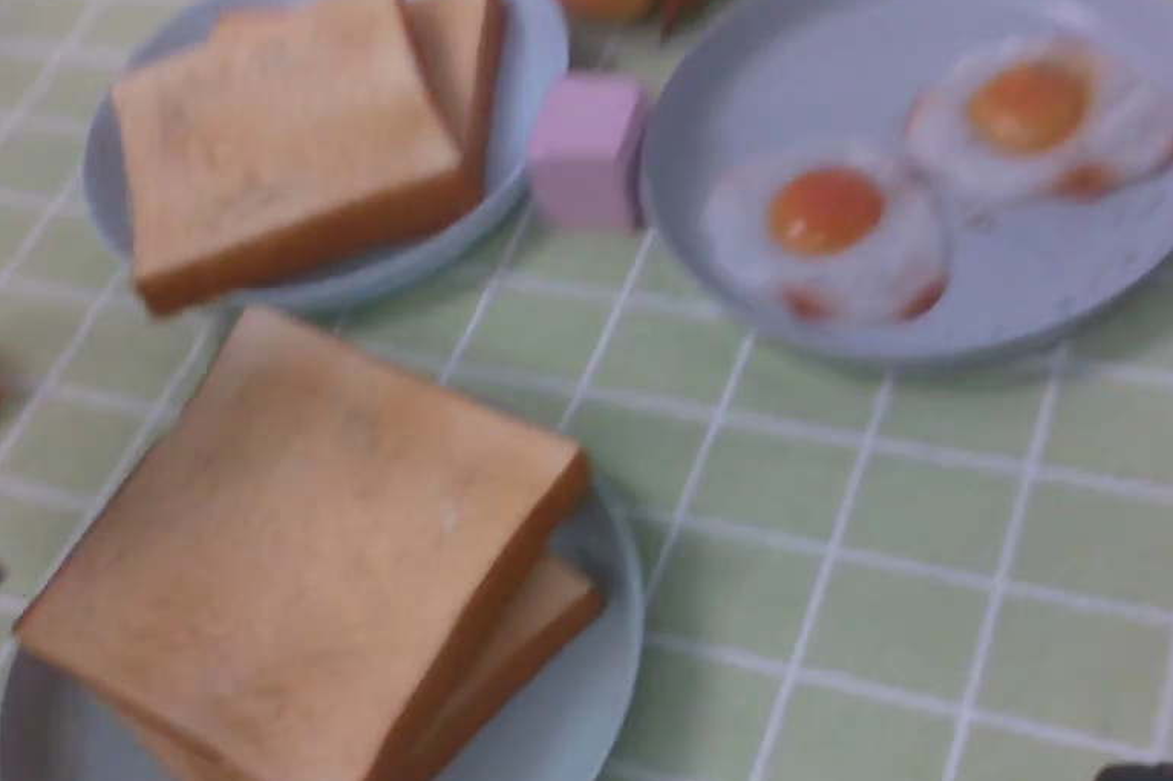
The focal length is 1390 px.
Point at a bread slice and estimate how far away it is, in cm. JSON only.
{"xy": [294, 571], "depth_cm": 37.4}
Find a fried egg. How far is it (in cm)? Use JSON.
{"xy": [826, 227], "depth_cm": 45.3}
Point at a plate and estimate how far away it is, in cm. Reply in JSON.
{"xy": [879, 20], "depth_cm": 50.8}
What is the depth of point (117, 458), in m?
0.473
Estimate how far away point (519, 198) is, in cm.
49.1
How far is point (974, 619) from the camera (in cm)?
38.4
